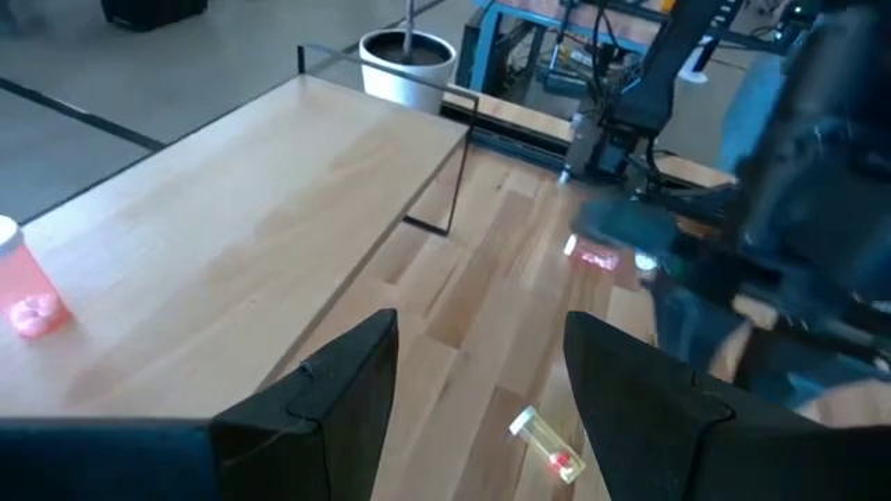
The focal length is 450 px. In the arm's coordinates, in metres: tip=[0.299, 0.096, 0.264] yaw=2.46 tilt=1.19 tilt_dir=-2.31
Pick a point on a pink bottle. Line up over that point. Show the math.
Pink bottle: at (32, 306)
Going straight down, the gripper lands: below the picture
Gap right in the picture ~ -0.203 m
Gap up in the picture ~ 0.079 m
Picture right, in the arm's axes = (cos(yaw), sin(yaw)) = (cos(2.46), sin(2.46)) = (-0.777, 0.630)
Picture up, in the arm's axes = (-sin(yaw), cos(yaw)) = (-0.630, -0.777)
Move = gap right * picture right + gap up * picture up = -0.203 * (-0.777, 0.630) + 0.079 * (-0.630, -0.777) = (0.108, -0.189) m
New position = tip + move = (0.299, 0.096) + (0.108, -0.189) = (0.407, -0.093) m
Distance to move = sqrt(0.108**2 + (-0.189)**2) = 0.218 m
Lined up already (within 0.02 m)? 0.218 >= 0.02, so no
